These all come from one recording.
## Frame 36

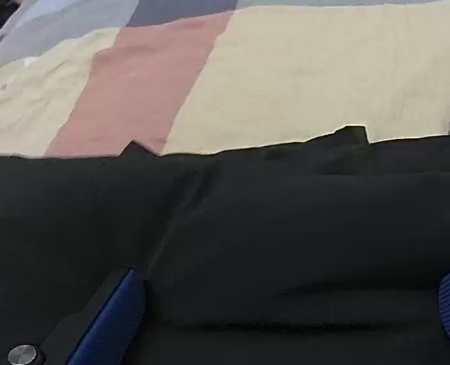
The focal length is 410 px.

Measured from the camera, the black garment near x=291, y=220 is 12 centimetres away.
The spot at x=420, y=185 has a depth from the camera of 11 centimetres.
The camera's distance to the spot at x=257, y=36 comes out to 42 centimetres.
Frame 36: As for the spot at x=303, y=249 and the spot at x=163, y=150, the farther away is the spot at x=163, y=150.
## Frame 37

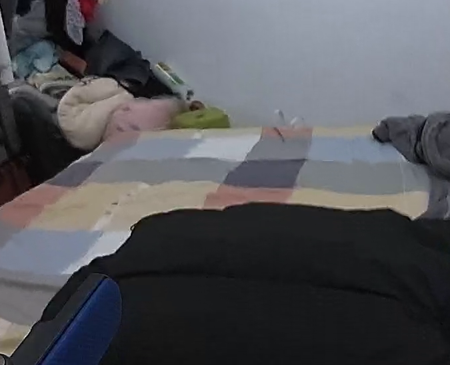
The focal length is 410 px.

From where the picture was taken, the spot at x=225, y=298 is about 41 centimetres away.
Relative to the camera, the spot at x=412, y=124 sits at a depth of 101 centimetres.
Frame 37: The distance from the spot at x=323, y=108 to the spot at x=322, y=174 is 123 centimetres.
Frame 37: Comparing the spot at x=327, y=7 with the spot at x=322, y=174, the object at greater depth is the spot at x=327, y=7.
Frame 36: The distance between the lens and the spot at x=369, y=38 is 35 centimetres.
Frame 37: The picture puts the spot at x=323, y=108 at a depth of 210 centimetres.
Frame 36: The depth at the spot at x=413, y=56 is 31 centimetres.
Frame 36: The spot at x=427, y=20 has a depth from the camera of 33 centimetres.
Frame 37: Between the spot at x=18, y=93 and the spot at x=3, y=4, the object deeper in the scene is the spot at x=18, y=93.
